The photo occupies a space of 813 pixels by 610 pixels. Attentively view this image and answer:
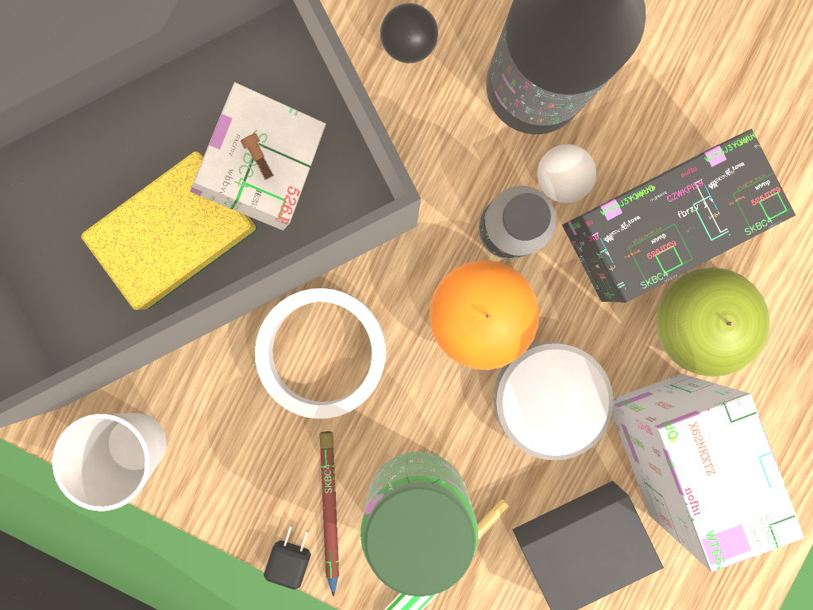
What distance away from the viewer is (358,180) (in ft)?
2.457

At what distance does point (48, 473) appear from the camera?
1416 millimetres

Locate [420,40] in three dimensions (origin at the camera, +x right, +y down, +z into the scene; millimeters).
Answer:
(10, -189, 712)

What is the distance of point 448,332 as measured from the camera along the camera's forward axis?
691mm

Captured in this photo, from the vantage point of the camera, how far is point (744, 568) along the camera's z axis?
755 mm

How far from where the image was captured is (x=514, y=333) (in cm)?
68.6

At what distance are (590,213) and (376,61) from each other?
0.684ft

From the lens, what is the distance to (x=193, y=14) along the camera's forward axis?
680 mm

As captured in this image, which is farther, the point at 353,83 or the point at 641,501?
the point at 641,501

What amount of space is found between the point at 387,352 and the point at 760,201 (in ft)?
0.939

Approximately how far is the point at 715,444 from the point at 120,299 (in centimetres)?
43.8

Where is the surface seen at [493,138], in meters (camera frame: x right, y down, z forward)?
(0.066, -0.126, 0.752)

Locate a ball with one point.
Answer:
[409, 32]

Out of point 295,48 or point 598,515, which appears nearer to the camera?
point 598,515

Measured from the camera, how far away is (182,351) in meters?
0.753

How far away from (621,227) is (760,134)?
169 mm

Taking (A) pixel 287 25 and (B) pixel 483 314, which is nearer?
(B) pixel 483 314

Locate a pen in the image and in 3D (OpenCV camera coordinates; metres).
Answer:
[329,508], at (-0.057, 0.152, 0.744)

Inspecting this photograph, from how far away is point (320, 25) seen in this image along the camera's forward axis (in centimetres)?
54.0
